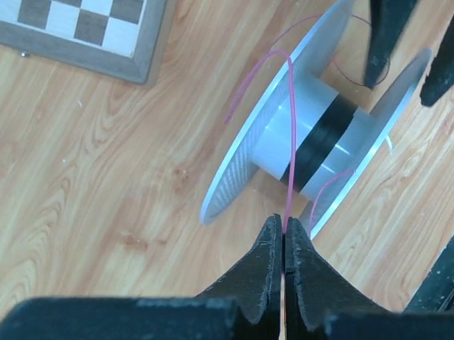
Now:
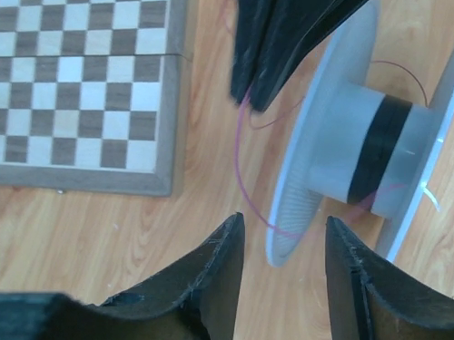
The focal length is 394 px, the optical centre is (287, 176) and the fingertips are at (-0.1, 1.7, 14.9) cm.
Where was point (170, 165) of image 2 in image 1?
[149, 54]
